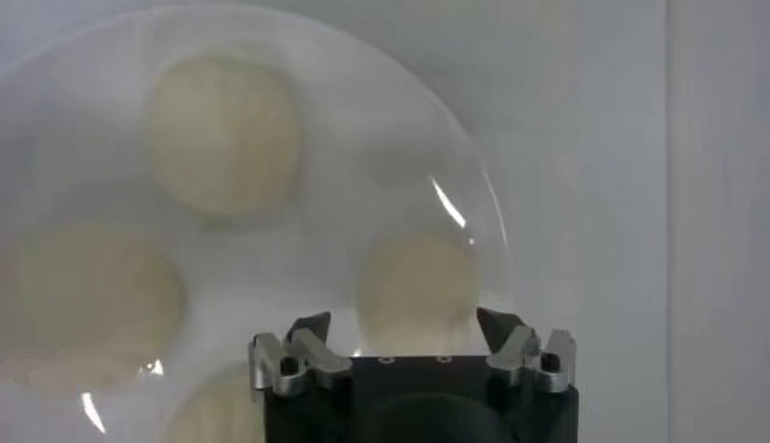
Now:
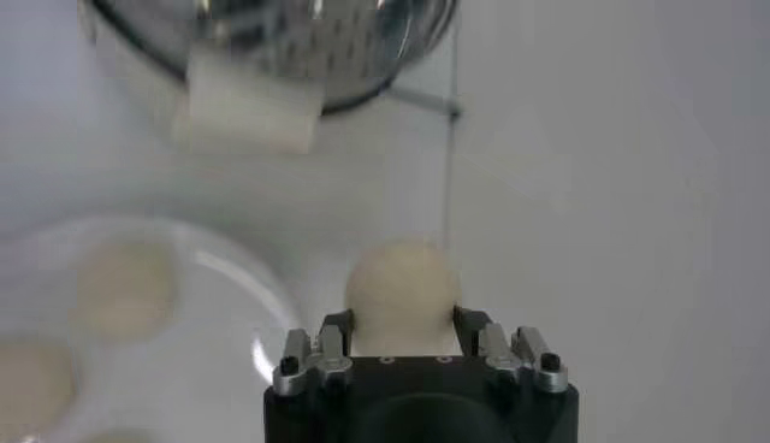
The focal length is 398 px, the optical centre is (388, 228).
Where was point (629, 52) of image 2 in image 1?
out of view
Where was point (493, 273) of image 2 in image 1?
[750, 109]
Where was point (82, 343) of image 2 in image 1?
[178, 231]
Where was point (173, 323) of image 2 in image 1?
[306, 195]
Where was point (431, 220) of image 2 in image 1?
[655, 26]
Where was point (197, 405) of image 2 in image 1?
[360, 320]
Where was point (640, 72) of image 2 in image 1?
out of view
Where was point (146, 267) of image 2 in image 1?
[250, 103]
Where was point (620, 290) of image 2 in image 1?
out of view
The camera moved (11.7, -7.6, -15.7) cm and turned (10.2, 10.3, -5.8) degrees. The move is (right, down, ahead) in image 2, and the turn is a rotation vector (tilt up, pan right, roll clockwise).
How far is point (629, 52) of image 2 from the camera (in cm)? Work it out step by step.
Match in image 1: out of view, so can't triangulate
Depth by eye ≈ 82.6 cm
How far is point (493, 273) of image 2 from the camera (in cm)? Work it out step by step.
Match in image 1: (750, 109)
Lens distortion: small
Corrected for the turn = (750, 109) rotated by (-10.2, -10.3, 5.8) degrees = (635, 221)
Shift in x = 635 - 493 = 142 px
Pixels from centre = 635 - 388 = 247 px
Depth = (focal length * move right - pixels from centre * move ahead) / shift = (398 * 11.7 - 247 * (-15.7)) / 142 = (4656.6 - (-3877.9)) / 142 = 8534.5 / 142 = 60.1 cm
